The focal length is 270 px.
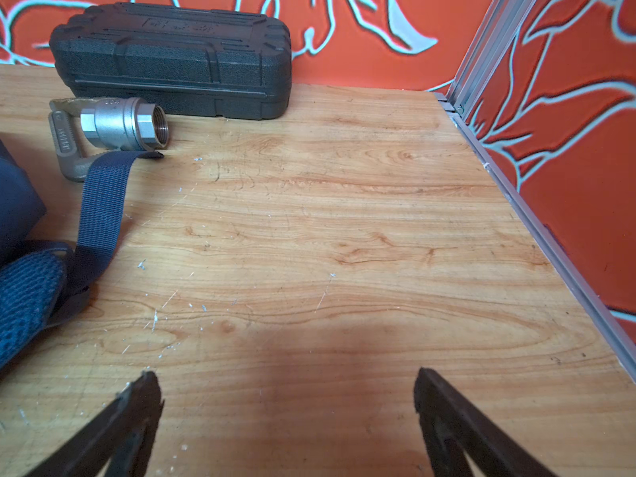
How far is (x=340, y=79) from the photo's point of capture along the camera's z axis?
16.52 inches

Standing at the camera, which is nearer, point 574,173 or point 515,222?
point 515,222

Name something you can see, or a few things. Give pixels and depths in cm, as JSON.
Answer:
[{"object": "black hard case", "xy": [171, 58], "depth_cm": 24.7}, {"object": "metal valve", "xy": [123, 123], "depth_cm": 21.8}]

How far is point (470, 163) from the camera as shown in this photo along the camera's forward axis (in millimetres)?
322

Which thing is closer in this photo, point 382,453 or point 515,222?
point 382,453

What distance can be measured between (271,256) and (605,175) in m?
0.33

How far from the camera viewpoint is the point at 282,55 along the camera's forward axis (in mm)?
269

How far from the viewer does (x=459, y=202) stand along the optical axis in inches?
10.98

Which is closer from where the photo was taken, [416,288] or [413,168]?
[416,288]

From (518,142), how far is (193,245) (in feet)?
1.37

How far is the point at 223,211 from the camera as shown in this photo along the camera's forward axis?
0.23 meters

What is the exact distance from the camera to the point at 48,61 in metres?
0.34

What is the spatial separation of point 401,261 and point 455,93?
365 mm

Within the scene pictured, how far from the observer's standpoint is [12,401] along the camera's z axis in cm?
12.7

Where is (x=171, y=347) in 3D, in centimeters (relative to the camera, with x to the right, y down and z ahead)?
(-9.1, 6.3, 15.7)

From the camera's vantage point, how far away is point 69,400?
0.13m

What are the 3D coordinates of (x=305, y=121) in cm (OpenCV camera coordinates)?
(-1.8, -13.4, 32.5)

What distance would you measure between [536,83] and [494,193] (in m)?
0.17
